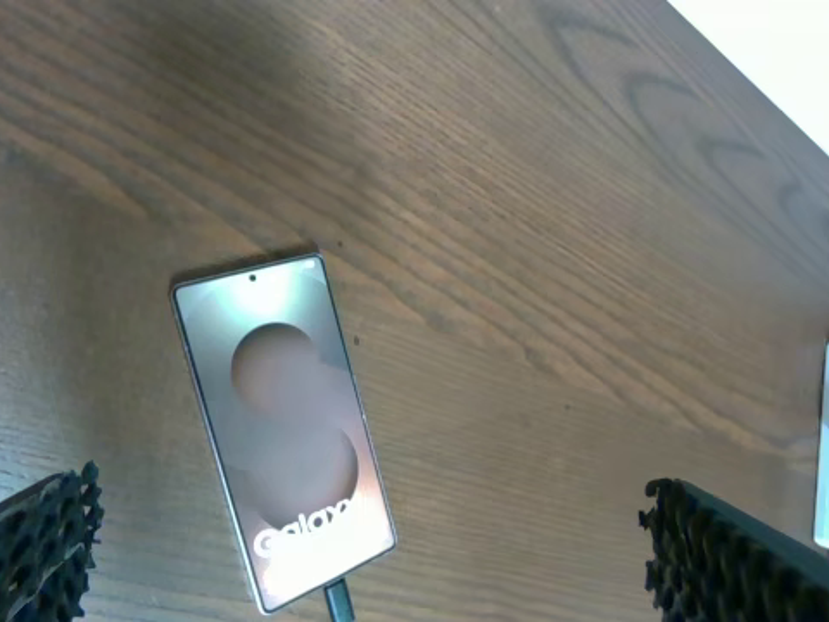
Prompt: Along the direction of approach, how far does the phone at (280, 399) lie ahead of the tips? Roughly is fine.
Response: around 6 inches

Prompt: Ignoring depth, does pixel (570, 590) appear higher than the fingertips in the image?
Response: nope

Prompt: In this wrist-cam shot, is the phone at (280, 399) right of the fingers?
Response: nope

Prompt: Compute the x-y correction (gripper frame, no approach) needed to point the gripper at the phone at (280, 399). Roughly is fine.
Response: 2 inches to the left / 3 inches down

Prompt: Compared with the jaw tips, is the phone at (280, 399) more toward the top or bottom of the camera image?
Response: top

